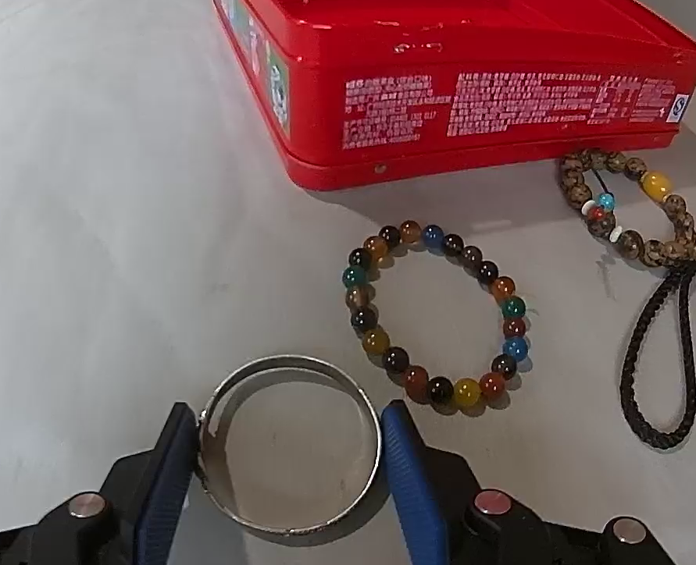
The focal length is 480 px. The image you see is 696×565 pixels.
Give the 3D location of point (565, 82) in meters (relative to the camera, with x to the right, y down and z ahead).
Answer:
(0.094, -0.084, 0.176)

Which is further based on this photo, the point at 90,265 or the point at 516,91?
the point at 516,91

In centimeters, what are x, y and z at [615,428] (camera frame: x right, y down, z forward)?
(8.5, 4.4, 12.8)

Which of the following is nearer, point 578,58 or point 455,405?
point 455,405

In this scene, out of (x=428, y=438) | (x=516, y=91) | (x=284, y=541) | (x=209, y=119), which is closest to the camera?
(x=284, y=541)

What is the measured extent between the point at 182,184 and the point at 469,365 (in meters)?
0.13

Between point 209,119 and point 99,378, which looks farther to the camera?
point 209,119

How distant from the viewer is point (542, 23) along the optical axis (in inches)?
12.77

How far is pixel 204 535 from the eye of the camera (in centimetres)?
10.1

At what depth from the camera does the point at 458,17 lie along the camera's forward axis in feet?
1.07

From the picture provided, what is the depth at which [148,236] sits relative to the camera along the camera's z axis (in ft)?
0.53

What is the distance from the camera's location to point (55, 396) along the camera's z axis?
0.12 metres

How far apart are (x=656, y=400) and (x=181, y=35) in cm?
32.4

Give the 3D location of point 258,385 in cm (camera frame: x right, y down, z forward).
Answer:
(-2.5, 2.9, 12.9)

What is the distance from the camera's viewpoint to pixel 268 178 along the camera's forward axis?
0.602ft

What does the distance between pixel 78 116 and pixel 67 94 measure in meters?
0.03

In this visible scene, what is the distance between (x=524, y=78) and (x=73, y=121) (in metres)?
0.21

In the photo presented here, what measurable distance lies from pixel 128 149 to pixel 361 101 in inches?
4.27

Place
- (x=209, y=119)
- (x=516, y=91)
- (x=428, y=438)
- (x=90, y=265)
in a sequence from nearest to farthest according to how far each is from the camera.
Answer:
(x=428, y=438), (x=90, y=265), (x=516, y=91), (x=209, y=119)

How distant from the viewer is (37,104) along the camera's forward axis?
0.22 metres

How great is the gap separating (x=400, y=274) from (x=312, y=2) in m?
0.26

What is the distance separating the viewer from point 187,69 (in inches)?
9.47

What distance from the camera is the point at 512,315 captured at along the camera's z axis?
0.15 m
